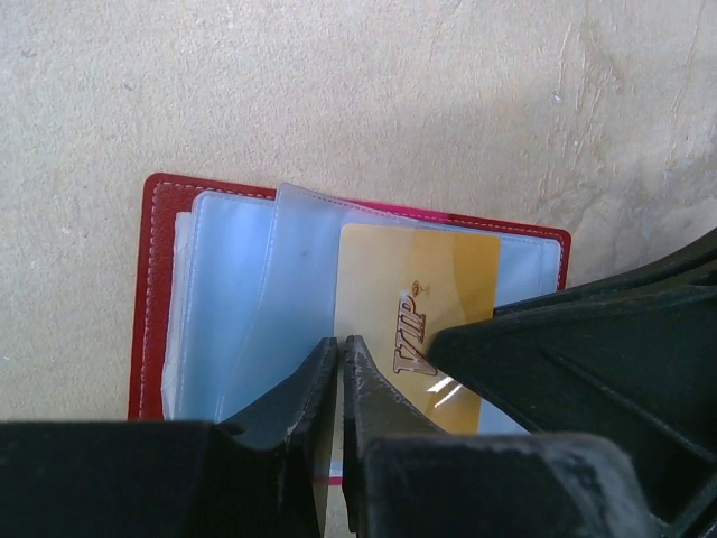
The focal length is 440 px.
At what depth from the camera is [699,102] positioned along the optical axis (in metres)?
0.197

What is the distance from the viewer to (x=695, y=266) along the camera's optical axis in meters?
0.128

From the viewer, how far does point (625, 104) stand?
0.184 metres

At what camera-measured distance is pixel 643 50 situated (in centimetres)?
18.4

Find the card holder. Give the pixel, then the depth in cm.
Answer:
[158,291], 13.4 cm

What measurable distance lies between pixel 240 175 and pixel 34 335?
0.077 metres

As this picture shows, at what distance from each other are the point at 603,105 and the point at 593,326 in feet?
0.357

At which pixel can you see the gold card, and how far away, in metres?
(420,304), 0.153 metres

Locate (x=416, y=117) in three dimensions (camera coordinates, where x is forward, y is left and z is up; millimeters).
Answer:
(155, -19, 55)

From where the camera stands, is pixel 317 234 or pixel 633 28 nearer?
pixel 317 234

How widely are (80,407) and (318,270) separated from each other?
85 mm

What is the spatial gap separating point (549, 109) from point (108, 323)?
0.580ft

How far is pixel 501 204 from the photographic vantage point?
171 mm

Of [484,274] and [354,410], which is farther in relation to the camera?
[484,274]

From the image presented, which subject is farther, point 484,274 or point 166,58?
point 484,274

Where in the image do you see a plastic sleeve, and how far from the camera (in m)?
(298, 281), 0.145 m

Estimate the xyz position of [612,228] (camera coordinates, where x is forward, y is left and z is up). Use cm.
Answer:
(19.0, -10.9, 2.0)

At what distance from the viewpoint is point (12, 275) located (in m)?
0.122

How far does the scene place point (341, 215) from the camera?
0.488 feet

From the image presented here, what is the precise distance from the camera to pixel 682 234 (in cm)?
20.4
